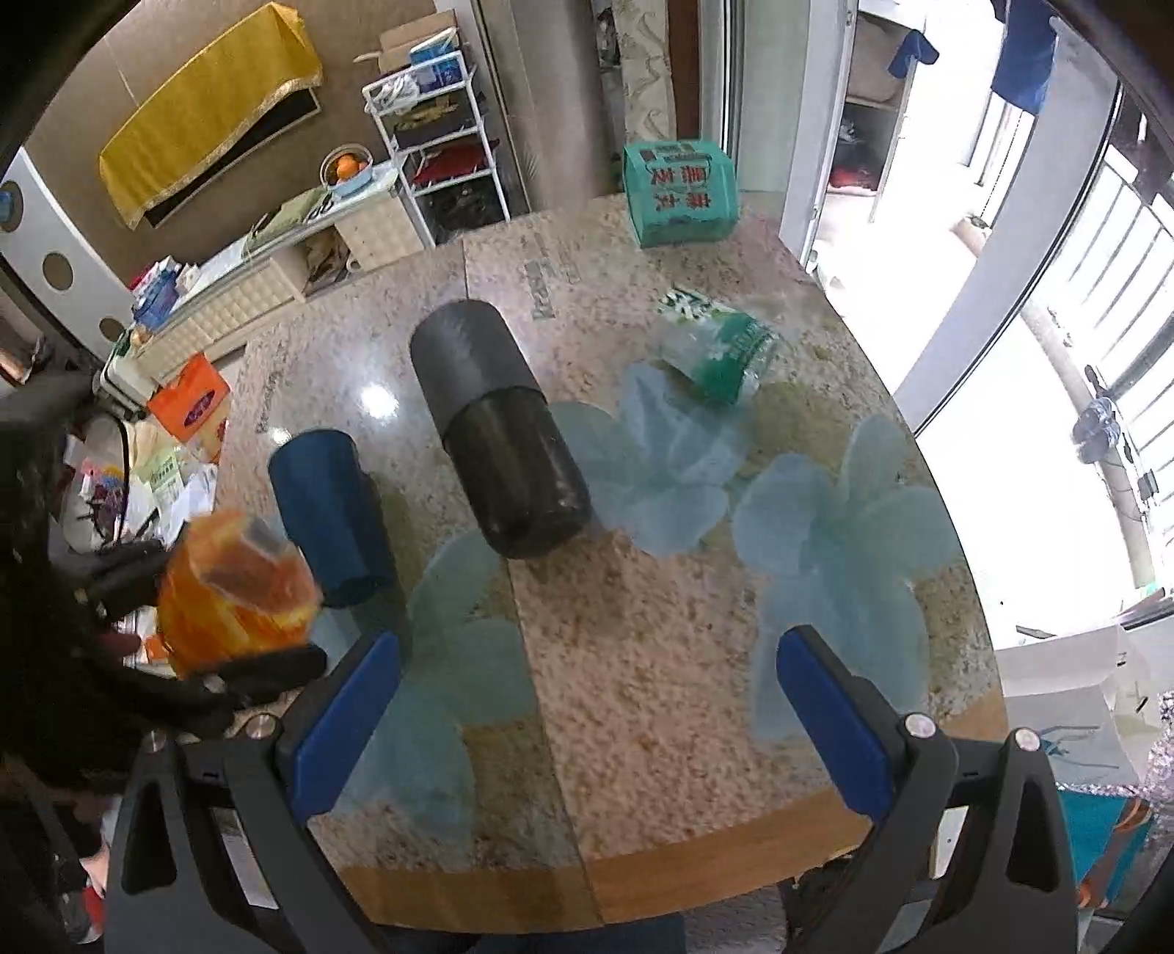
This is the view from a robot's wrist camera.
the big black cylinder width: 70 millimetres
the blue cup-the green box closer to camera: the blue cup
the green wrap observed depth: 273 millimetres
